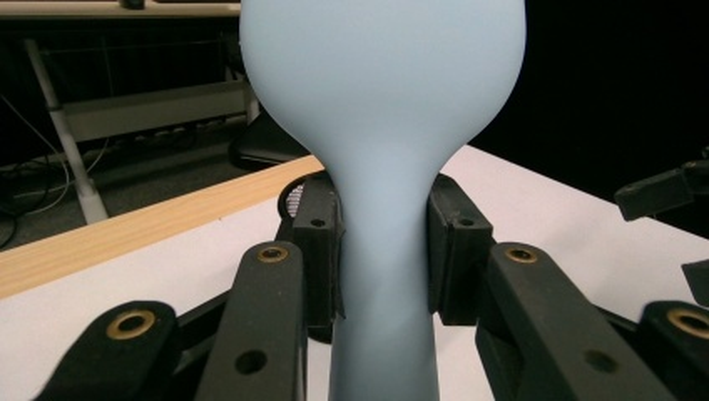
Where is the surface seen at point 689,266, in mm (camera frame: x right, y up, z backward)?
(153, -30, -164)

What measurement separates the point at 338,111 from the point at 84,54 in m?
1.681

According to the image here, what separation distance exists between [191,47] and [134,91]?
32.5cm

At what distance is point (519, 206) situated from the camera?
442mm

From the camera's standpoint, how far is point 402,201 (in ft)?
0.313

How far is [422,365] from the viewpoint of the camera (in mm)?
93

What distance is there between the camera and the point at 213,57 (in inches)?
69.22

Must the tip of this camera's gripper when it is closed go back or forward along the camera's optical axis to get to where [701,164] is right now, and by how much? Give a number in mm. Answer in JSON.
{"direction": "forward", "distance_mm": 116}

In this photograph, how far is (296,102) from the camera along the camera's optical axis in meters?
0.090

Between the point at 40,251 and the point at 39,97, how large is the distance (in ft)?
4.807

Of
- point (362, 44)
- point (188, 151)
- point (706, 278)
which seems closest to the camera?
point (362, 44)

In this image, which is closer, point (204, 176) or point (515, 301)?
point (515, 301)

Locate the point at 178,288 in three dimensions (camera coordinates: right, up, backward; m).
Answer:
(-0.145, -0.072, -0.298)

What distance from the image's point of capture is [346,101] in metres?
0.088

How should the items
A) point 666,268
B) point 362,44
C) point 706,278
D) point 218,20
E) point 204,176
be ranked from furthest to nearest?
point 204,176
point 218,20
point 666,268
point 706,278
point 362,44

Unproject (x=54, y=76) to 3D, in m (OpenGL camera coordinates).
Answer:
(-1.080, 0.449, -1.295)

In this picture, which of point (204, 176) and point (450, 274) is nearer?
point (450, 274)

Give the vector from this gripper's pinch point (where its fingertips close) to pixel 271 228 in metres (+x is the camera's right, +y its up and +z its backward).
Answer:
(-0.094, -0.026, -0.260)

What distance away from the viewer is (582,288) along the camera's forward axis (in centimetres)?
33.0

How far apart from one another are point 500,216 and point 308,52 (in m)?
0.385

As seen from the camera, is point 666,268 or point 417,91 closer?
point 417,91

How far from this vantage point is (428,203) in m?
0.098

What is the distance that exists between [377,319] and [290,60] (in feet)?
0.220

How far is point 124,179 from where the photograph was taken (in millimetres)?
1600

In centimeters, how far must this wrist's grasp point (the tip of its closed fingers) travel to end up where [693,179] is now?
23.6

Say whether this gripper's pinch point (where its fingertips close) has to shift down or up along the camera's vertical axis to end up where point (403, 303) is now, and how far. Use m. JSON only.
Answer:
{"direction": "down", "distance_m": 0.024}

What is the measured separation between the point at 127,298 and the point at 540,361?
0.316 m
